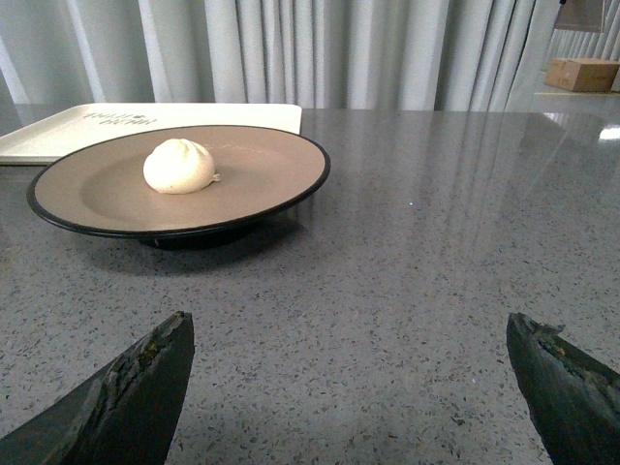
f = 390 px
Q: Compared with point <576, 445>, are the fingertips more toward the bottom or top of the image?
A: top
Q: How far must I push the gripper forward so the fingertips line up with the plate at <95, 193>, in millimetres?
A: 204
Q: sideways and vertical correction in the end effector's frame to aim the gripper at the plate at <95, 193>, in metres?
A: 0.18 left, 0.05 down
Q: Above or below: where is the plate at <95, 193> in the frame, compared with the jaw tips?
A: above
